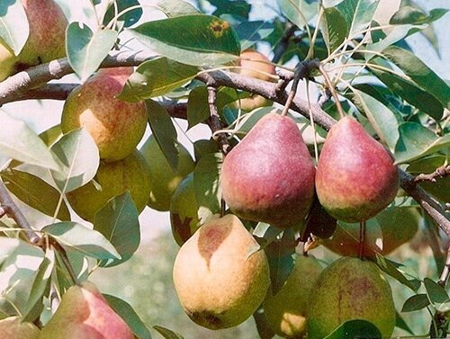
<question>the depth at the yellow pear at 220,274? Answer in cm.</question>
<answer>105.0 centimeters.</answer>
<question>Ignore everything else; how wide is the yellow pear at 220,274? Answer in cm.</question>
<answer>7.3 centimeters.</answer>
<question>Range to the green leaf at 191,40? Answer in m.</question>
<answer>1.004 meters.</answer>
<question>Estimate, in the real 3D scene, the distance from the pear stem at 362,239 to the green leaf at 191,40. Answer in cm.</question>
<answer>23.2 centimeters.</answer>
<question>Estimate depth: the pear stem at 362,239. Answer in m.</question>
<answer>1.117 meters.</answer>
